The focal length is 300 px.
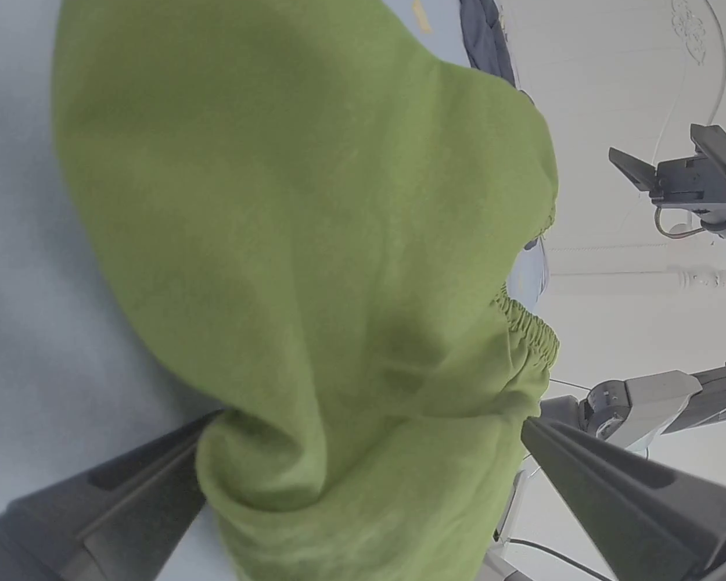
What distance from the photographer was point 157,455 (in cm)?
5.9

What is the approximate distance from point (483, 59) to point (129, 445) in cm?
51.4

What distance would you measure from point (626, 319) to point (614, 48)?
740mm

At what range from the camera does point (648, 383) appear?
0.958ft

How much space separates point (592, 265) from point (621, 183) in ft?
0.788

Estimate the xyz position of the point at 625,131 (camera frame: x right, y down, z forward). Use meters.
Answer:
(0.681, -0.408, 0.545)

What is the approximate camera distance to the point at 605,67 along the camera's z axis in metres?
0.516

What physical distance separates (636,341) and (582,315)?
16.7 cm

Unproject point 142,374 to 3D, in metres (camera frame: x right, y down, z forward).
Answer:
(-0.056, 0.022, 0.066)

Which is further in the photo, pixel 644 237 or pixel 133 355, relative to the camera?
pixel 644 237

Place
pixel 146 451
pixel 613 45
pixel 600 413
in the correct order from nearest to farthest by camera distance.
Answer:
1. pixel 146 451
2. pixel 600 413
3. pixel 613 45

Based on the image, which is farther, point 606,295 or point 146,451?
point 606,295

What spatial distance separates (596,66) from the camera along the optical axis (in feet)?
1.738

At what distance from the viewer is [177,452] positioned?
62 mm

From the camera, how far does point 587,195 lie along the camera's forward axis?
659mm

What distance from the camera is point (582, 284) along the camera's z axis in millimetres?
734

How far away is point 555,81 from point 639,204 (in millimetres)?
408

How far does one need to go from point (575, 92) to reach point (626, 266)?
0.503m

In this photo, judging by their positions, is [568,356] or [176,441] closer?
[176,441]

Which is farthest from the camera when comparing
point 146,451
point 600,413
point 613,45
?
point 613,45

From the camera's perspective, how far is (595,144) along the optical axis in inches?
23.86

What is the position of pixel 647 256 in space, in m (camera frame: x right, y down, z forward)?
(0.767, -0.081, 0.602)

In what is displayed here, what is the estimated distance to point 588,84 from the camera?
0.562 metres
